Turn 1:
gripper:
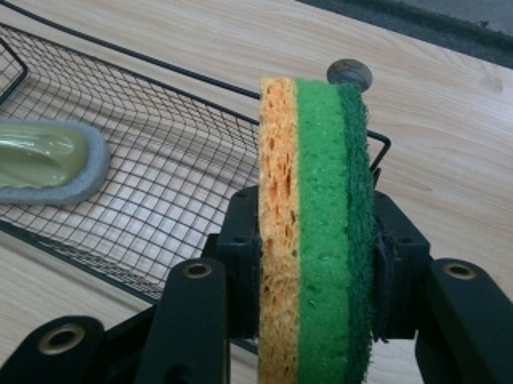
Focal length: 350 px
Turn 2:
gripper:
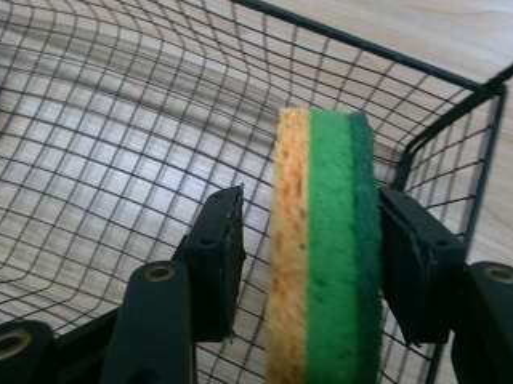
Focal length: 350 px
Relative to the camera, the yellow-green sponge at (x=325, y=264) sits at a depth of 7.7 cm.
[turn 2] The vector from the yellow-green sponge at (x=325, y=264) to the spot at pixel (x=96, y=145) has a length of 16.2 cm.
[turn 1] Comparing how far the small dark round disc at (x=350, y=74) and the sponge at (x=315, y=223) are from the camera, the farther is the small dark round disc.
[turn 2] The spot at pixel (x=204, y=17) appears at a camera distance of 20.8 cm.
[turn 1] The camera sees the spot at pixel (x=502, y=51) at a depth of 112.4 cm.
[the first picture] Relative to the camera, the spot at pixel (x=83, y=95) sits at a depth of 37.1 cm.
